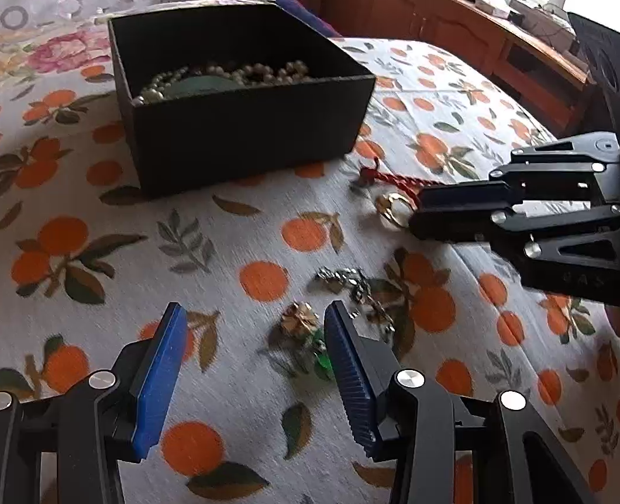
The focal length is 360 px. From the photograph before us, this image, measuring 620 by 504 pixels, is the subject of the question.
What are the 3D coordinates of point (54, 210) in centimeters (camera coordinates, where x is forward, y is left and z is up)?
(14.8, 12.8, 1.9)

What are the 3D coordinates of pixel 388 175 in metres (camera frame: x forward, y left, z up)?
(0.213, -0.048, 0.045)

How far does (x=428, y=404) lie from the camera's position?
72 mm

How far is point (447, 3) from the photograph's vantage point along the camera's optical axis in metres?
1.095

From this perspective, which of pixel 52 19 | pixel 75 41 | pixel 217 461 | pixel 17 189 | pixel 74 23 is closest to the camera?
pixel 217 461

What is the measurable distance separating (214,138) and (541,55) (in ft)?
4.221

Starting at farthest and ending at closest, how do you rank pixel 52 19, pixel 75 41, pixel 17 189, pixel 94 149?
pixel 52 19 → pixel 75 41 → pixel 94 149 → pixel 17 189

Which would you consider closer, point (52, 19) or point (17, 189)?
point (17, 189)

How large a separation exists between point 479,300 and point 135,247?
173 millimetres

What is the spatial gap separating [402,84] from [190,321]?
28.5 cm

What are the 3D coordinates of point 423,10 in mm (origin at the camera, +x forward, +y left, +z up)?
(1198, -516, 977)

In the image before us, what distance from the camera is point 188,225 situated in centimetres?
16.2

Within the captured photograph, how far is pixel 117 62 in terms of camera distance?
0.466 feet

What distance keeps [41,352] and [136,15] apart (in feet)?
0.692

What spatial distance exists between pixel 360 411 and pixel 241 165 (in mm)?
136

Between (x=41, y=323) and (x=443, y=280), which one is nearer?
(x=41, y=323)

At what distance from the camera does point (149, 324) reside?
13.1 centimetres

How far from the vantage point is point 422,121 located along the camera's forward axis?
269mm

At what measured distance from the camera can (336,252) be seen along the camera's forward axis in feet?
0.566

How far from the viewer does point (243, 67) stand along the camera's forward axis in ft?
0.754

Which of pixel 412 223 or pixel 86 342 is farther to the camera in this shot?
pixel 412 223

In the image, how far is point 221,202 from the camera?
0.175m

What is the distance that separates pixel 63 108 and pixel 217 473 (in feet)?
0.798
